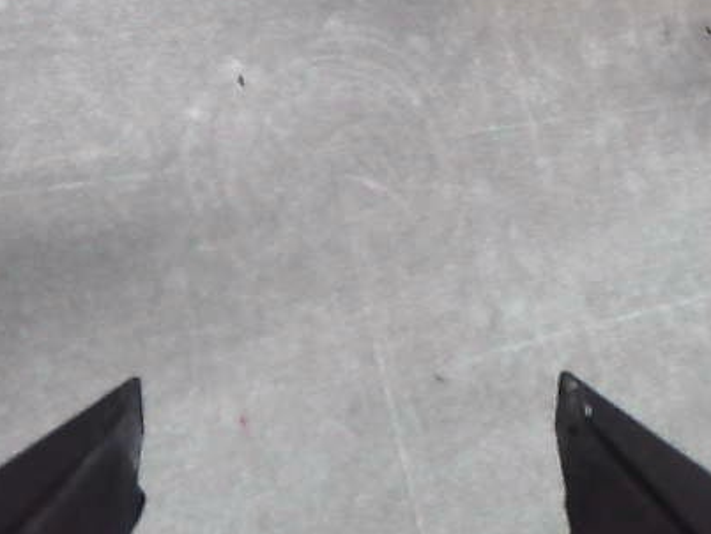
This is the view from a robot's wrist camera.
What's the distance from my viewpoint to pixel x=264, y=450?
255 mm
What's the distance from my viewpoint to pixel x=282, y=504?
254 mm
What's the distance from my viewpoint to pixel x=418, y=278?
283 mm
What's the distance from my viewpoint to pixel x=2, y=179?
240 mm
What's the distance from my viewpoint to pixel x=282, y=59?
279 mm
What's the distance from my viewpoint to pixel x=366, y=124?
287 mm
